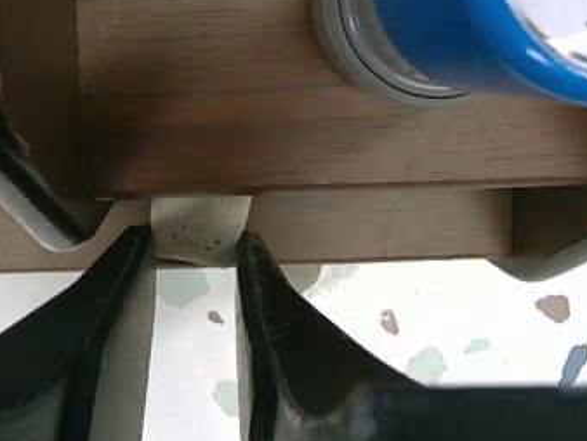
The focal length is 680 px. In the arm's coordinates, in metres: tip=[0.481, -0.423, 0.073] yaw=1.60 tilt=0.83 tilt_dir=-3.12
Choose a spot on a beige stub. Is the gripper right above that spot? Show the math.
Beige stub: at (198, 231)
Going straight down, the gripper lands at: (194, 245)
Error right in the picture ≈ 0.001 m
Error up in the picture ≈ 0.004 m
Picture right, in the arm's axes = (cos(yaw), sin(yaw)) = (cos(1.60), sin(1.60)) = (-0.029, 1.000)
Picture up, in the arm's axes = (-sin(yaw), cos(yaw)) = (-1.000, -0.029)
Move = error right × picture right + error up × picture up = 0.001 × (-0.029, 1.000) + 0.004 × (-1.000, -0.029) = (-0.004, 0.001) m
Target = tip + move = (0.481, -0.423) + (-0.004, 0.001) = (0.477, -0.422) m
Length of the move = √((-0.004)² + 0.001²) = 0.004 m
Lined up (within 0.02 m)? 0.004 < 0.02, so yes
